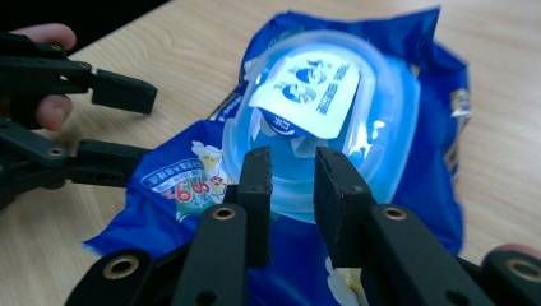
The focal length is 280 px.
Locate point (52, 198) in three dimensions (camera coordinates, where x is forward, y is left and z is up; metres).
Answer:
(0.181, 0.143, -0.030)

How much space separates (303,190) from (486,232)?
0.288 feet

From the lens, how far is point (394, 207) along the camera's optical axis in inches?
2.80

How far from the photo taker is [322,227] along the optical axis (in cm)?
9.0

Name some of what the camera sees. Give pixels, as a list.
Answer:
- white pull label (309, 96)
- translucent plastic lid (383, 120)

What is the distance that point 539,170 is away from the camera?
0.142 m

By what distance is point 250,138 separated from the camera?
14.6 cm

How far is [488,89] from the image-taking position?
0.179 m

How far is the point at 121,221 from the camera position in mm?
140

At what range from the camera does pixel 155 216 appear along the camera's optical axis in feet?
0.459

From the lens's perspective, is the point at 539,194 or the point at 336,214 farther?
the point at 539,194

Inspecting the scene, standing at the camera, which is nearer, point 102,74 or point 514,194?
point 514,194

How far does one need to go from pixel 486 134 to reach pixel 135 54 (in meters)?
0.297

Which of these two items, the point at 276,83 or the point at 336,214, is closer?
the point at 336,214

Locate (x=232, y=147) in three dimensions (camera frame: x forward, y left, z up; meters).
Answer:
(0.151, 0.020, 0.003)

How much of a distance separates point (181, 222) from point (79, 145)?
0.073 m

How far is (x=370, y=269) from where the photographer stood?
70mm

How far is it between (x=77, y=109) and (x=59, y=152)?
0.417ft
